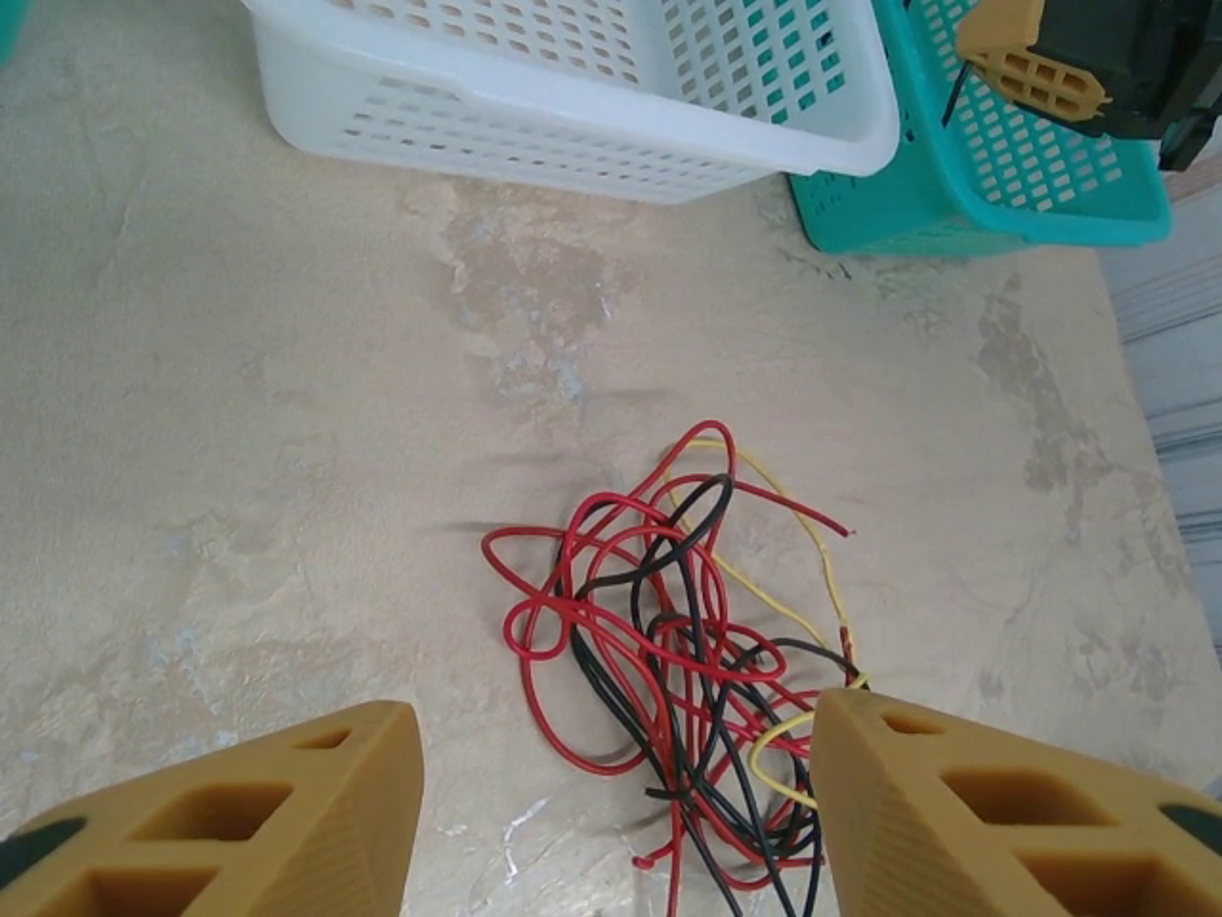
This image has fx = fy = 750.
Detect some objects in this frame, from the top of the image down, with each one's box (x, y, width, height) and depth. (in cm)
1. white plastic basket: [246, 0, 651, 203], 22.7 cm
2. teal plastic basket: [790, 0, 380, 256], 52.0 cm
3. red wire: [481, 420, 369, 497], 28.9 cm
4. black wire: [569, 474, 290, 443], 32.6 cm

